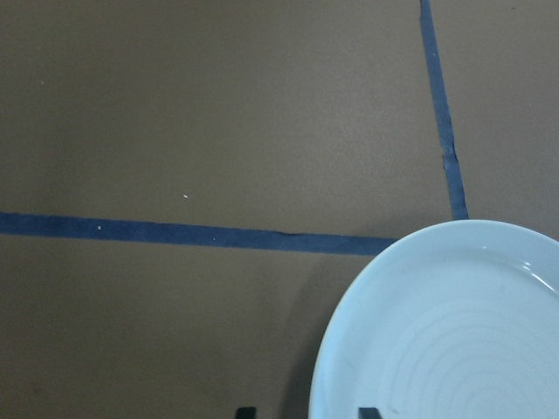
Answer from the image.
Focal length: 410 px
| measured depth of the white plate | 0.198 m |
